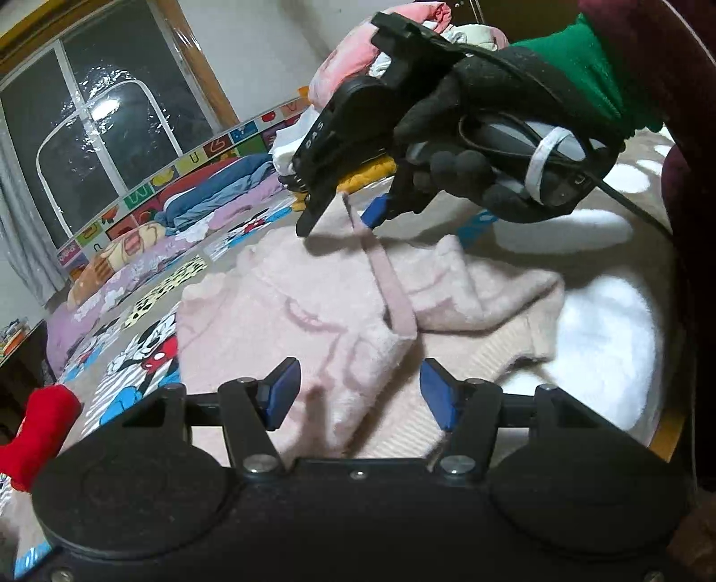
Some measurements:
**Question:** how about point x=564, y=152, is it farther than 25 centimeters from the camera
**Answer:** no

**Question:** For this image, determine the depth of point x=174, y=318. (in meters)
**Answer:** That's 0.464 meters.

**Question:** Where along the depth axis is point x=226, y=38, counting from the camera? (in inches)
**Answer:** It's 57.0 inches away.

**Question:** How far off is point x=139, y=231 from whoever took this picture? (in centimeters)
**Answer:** It's about 118.6 centimeters away.

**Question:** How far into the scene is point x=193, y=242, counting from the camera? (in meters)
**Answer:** That's 1.165 meters.

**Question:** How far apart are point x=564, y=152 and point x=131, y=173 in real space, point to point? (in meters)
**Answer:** The distance is about 1.906 meters.

